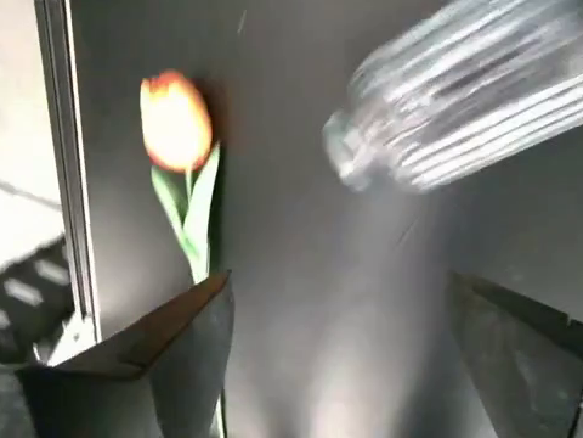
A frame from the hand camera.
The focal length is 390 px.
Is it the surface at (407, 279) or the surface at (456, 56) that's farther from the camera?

the surface at (407, 279)

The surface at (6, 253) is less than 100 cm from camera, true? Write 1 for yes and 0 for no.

0

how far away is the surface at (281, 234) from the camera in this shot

approx. 25.3 cm

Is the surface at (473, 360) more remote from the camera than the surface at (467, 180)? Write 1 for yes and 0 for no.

0

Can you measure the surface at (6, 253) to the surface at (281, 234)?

approx. 181.6 cm

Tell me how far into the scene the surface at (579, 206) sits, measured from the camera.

approx. 18.5 cm

